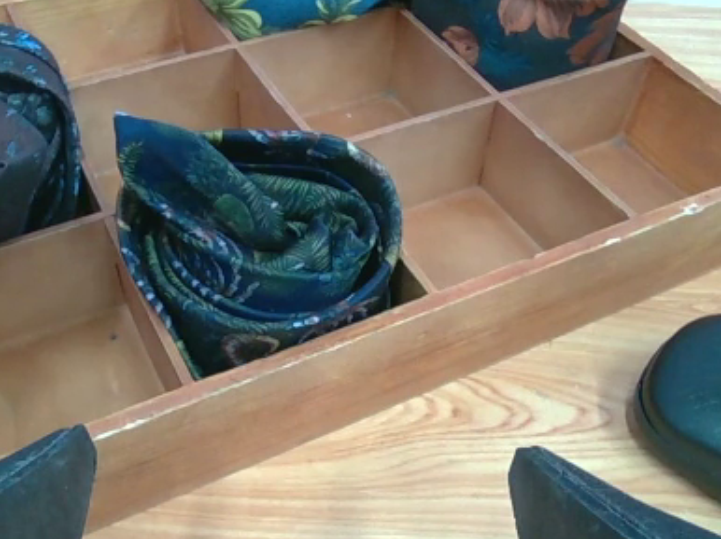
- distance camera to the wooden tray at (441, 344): 25.0cm
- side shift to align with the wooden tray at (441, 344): right by 4.6cm
